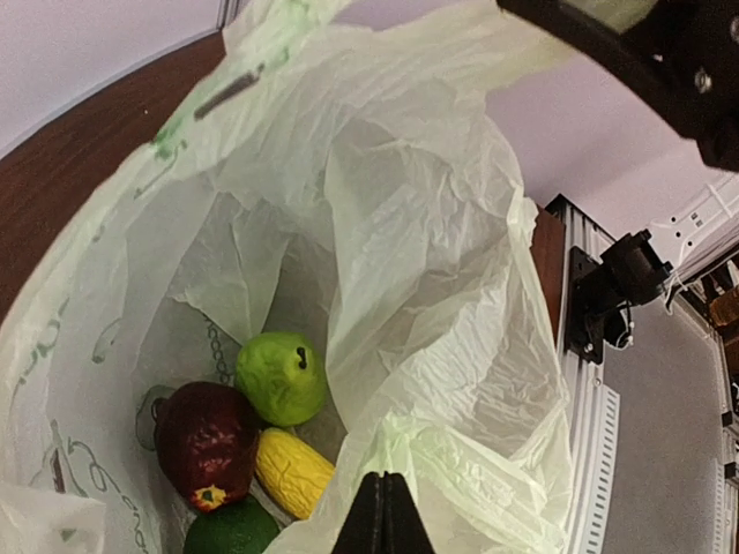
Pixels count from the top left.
Q1. Give me the range from the camera to point column 679, row 397.
[A] 0.508 meters
[B] 0.265 meters
A1. A

Q2. Find the depth of point column 586, row 140.
[A] 0.817 meters
[B] 0.537 meters
A2. B

Q3. Let me know the depth of point column 256, row 286.
[A] 0.688 meters
[B] 3.112 meters
[C] 0.323 meters
[D] 1.463 meters
A3. C

Q4. Camera distance of point column 195, row 450?
[A] 0.541 meters
[B] 0.197 meters
[C] 0.326 meters
[D] 0.896 meters
A4. B

Q5. Quick one: depth of point column 273, row 526?
[A] 0.214 meters
[B] 0.447 meters
A5. A

Q6. Estimate the distance between the camera and point column 612, row 530.
[A] 0.342 meters
[B] 0.158 meters
A6. A

Q7. What's the depth of point column 655, row 15 in this frame?
[A] 0.080 meters
[B] 0.171 meters
A7. A

